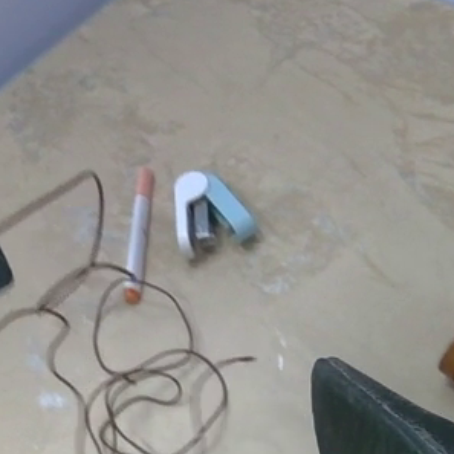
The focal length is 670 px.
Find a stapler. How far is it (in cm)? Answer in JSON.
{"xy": [208, 207], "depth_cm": 48.9}
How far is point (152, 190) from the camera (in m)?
0.539
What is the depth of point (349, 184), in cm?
48.3
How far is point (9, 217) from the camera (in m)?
0.575
